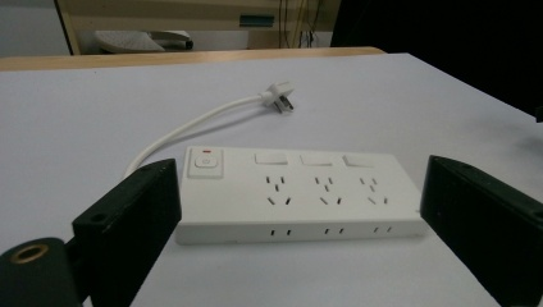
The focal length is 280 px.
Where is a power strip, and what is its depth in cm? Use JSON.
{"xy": [264, 195], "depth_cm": 22.2}
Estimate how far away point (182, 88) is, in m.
0.377
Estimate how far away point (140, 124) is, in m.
0.304
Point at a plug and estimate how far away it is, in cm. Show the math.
Position in the image: (279, 90)
Edge pixels: (277, 83), (277, 108)
Span in the image = 108 - 83 = 25 px
Actual span: about 3.3 cm
Distance = focal length * actual span / span in the image = 280 * 3.3 / 25 = 37.0 cm
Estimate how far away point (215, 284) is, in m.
0.187
